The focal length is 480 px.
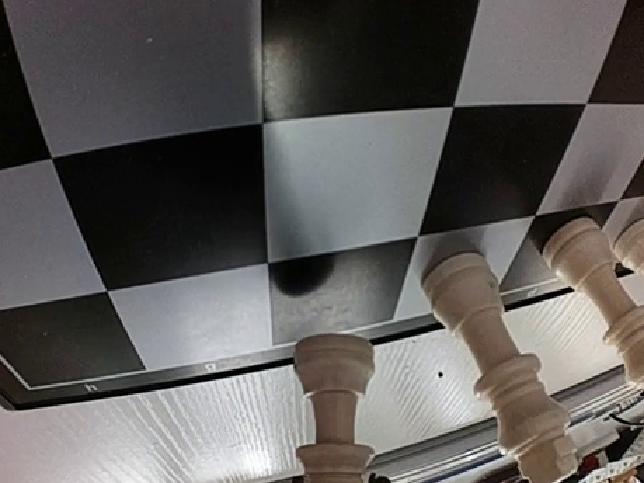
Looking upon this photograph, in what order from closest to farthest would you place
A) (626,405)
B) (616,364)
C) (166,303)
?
1. (166,303)
2. (616,364)
3. (626,405)

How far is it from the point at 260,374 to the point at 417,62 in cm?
12.1

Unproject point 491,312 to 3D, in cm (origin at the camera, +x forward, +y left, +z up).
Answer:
(10.1, -3.8, -1.6)

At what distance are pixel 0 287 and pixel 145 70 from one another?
51 millimetres

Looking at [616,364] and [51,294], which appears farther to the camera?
[616,364]

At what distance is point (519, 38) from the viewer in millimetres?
68

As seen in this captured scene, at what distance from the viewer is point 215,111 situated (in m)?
0.065

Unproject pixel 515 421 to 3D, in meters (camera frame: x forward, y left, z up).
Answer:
(0.084, -0.038, -0.035)

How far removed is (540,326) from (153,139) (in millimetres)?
195

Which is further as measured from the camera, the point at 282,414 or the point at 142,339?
the point at 282,414

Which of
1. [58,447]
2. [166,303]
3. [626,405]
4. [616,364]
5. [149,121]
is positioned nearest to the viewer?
[149,121]

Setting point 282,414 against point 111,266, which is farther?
point 282,414

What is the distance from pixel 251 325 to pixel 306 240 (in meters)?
0.027

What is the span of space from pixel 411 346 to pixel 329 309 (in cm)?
7.7

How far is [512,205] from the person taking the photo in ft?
0.328

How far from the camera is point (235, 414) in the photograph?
0.178 meters

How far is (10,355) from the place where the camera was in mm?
90

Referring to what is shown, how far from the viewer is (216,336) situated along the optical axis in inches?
4.14

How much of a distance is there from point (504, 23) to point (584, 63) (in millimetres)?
22

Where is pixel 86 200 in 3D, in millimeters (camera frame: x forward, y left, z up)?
(68, 37, 7)

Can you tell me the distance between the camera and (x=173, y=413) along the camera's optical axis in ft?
0.536

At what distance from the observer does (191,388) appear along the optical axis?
0.501ft

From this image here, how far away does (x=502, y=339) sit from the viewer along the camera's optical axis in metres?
0.096
